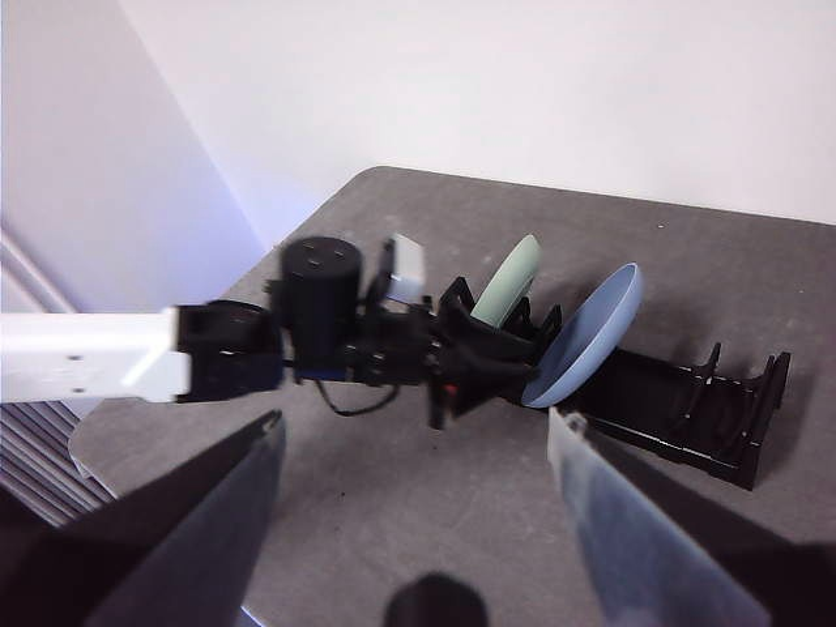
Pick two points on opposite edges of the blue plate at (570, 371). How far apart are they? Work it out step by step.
Actual size ≈ 18.0 cm
Edges: (531, 406), (641, 274)
Size in pixels = √((641 − 531)² + (406 − 274)²) = 172 px
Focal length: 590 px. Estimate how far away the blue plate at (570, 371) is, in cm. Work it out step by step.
Distance from the camera = focal length × actual size / size in pixels = 590 × 18.0 / 172 = 61.7 cm
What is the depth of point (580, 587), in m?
0.553
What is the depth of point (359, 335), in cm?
48.8
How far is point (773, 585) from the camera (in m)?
0.066
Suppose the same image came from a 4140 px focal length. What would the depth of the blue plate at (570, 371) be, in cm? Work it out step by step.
Distance from the camera = focal length × actual size / size in pixels = 4140 × 18.0 / 172 = 433.3 cm
